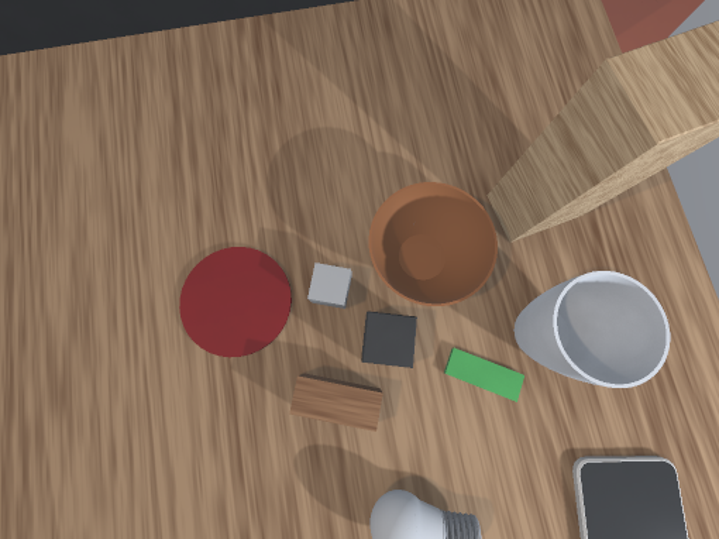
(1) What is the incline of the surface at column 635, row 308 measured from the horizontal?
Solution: 87°
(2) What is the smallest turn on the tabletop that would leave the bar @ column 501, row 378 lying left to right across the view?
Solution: 21°
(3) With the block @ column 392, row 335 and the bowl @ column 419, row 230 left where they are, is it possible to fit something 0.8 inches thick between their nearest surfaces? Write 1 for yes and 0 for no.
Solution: 0
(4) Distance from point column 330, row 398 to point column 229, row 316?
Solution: 4.3 inches
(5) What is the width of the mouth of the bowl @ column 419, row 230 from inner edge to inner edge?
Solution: 3.6 inches
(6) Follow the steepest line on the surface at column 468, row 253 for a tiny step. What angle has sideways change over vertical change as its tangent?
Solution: 33°
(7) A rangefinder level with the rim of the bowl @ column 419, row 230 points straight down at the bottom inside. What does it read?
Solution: 1.8 inches
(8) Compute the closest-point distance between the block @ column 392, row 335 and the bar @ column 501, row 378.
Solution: 1.2 inches
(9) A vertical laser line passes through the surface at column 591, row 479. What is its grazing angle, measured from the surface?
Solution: 90°
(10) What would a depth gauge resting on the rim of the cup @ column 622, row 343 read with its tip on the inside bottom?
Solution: 3.2 inches
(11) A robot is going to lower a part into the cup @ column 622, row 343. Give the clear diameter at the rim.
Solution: 2.6 inches
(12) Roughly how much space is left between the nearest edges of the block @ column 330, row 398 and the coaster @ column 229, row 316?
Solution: 1.4 inches
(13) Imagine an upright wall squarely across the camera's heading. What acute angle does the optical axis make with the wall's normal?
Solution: 78°
